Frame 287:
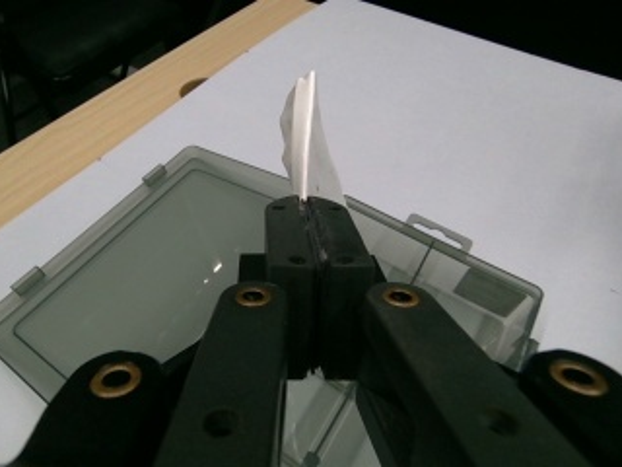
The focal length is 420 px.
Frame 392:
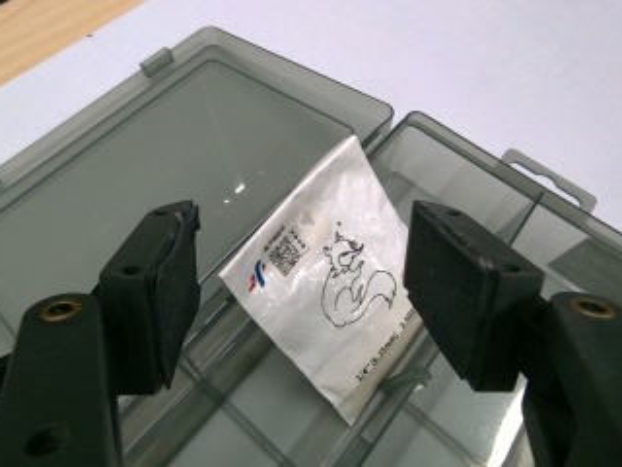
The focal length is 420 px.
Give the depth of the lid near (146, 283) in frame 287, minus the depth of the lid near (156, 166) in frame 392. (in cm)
5.7
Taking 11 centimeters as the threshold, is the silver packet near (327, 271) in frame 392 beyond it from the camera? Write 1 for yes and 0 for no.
1
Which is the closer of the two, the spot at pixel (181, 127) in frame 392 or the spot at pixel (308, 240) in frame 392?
spot at pixel (308, 240) in frame 392
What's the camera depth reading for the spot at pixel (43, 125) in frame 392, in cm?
21.7
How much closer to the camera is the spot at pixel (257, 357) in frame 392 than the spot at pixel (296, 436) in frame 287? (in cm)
4.8
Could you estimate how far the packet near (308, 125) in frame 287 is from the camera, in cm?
11.6
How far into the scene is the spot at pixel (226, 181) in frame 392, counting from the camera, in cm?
21.0
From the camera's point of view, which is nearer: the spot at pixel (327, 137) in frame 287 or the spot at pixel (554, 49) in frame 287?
spot at pixel (327, 137) in frame 287
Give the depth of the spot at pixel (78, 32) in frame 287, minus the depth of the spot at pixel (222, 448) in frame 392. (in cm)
65.7
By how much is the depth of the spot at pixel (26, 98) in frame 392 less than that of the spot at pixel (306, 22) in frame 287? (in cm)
27.0
